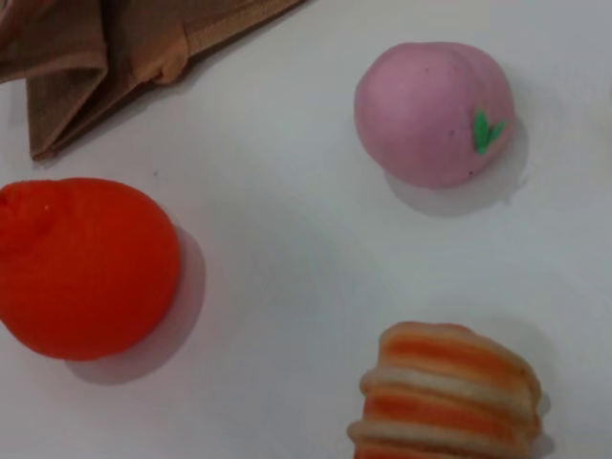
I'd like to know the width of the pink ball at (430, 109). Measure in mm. 61 mm
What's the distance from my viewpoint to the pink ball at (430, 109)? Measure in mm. 205 mm
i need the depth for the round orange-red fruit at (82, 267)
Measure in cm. 22.9 cm
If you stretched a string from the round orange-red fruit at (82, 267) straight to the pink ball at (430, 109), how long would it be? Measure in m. 0.146 m
